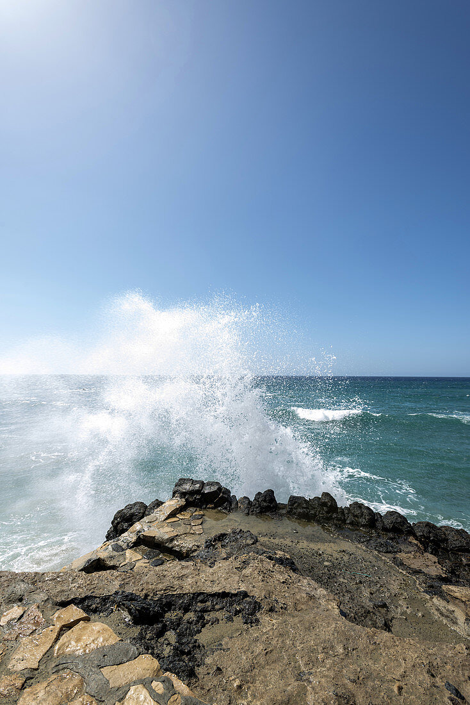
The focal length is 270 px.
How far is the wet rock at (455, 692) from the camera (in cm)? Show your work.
Opposite edges: (446, 681), (464, 700)
Physical span ≈ 27.5 cm
Span in the image = √((464 - 446)² + (700 - 681)²) = 26 px
Depth = focal length · physical span / span in the image = 270 · 27.5 / 26 = 285.6 cm
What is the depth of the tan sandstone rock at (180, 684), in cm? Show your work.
Opposite edges: (166, 671), (193, 697)
Physical span ≈ 36.2 cm
Span in the image = √((193 - 166)² + (697 - 671)²) = 37 px
Depth = focal length · physical span / span in the image = 270 · 36.2 / 37 = 264.2 cm
